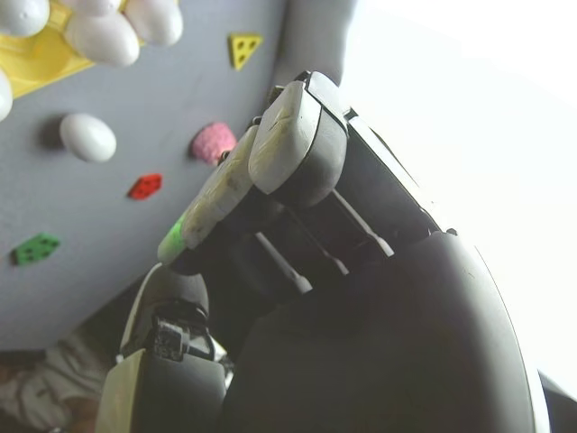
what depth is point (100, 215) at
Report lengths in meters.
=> 0.404 meters or so.
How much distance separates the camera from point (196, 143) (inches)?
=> 17.4 inches from the camera.
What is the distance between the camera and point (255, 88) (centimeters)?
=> Its depth is about 46.6 centimeters.
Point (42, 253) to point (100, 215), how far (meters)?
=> Estimated: 0.080 meters.
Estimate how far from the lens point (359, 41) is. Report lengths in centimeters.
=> Roughly 38.1 centimeters.
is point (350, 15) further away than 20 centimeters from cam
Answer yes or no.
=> Yes.
